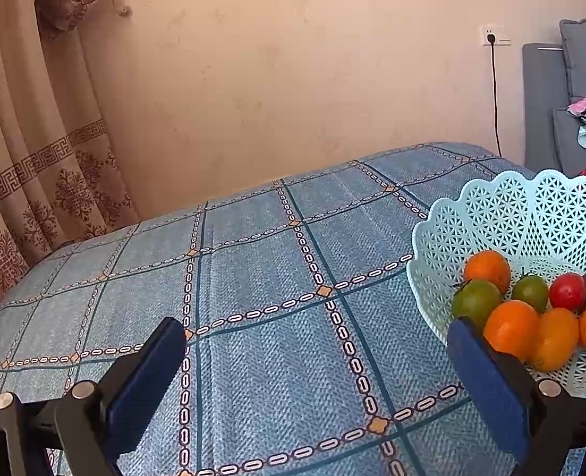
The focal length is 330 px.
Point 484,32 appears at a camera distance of 0.984 m.
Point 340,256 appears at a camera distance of 0.318 m.
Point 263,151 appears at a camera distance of 1.129 m.
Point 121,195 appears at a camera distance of 1.052 m.
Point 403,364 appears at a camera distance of 0.203 m.
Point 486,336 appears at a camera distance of 0.158 m.
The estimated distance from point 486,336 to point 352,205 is 0.262 m.
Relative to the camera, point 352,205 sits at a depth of 0.398 m.
